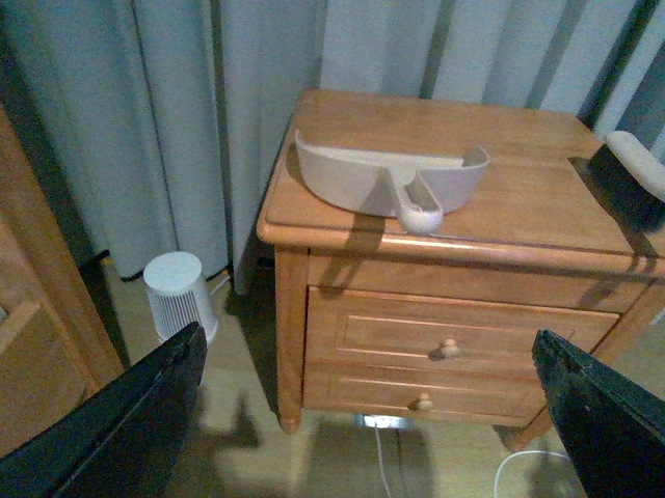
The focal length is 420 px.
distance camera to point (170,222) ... 891 mm
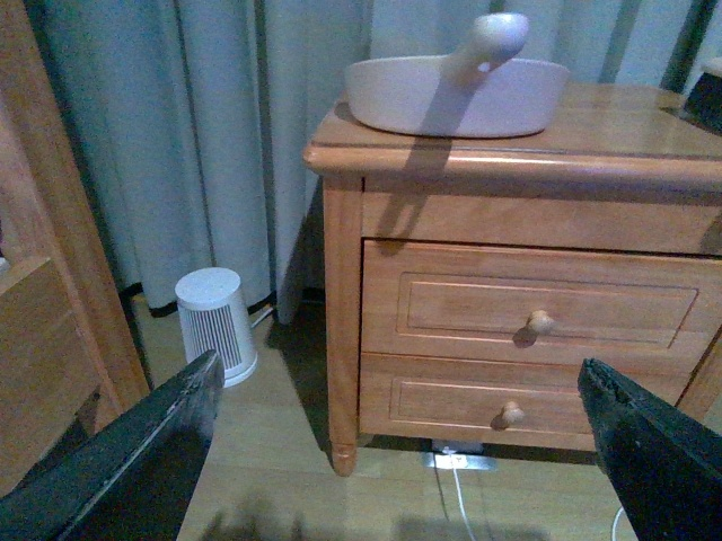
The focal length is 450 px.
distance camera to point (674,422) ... 78 mm
